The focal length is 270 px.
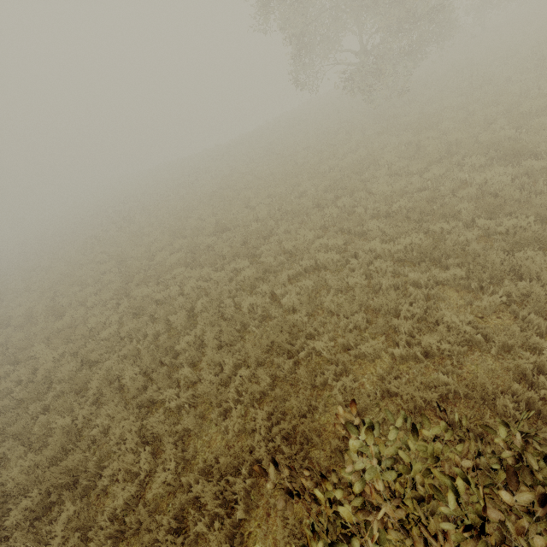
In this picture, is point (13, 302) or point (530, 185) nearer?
point (530, 185)

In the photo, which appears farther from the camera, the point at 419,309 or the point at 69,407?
the point at 69,407

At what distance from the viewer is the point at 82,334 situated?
34.4 ft

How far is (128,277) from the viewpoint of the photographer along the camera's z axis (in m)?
12.4

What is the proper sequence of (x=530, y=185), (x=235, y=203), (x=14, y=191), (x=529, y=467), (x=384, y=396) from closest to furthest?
(x=529, y=467), (x=384, y=396), (x=530, y=185), (x=235, y=203), (x=14, y=191)

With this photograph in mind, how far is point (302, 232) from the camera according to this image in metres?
9.03

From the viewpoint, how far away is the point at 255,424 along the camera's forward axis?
16.1 ft

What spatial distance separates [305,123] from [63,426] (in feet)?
83.0

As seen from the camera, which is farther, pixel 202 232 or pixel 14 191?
pixel 14 191

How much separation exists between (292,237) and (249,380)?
207 inches

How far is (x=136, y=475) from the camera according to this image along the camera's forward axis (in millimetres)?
5211

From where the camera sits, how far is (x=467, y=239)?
6.71 meters

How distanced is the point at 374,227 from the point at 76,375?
9.40 metres

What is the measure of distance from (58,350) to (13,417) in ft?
7.55

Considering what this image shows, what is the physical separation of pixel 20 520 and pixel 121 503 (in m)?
2.47

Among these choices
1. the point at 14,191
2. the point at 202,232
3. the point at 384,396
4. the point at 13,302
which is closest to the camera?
the point at 384,396

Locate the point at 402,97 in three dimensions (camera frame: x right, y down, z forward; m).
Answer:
(8.04, -10.91, 16.98)

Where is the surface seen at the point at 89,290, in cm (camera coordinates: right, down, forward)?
(-894, 81, 1327)

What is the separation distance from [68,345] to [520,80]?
22093 mm

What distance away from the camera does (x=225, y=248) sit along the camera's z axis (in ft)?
34.9

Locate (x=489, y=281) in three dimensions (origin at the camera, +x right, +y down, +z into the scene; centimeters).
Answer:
(433, 16, 549)

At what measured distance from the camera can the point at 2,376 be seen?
9.96m
